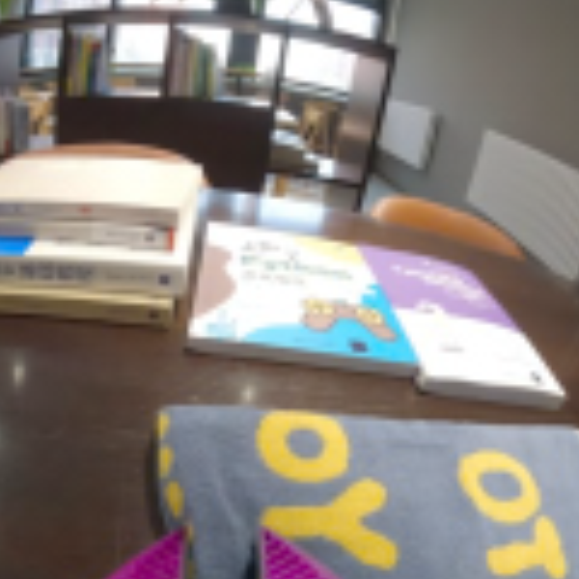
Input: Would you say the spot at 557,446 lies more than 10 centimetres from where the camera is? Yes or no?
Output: yes
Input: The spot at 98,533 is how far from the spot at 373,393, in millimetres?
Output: 216
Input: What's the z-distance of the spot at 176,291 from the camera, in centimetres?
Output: 32.2
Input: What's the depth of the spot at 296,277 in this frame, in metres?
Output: 0.418
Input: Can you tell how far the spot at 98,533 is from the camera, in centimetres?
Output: 16.3
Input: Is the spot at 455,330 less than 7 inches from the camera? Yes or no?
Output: no
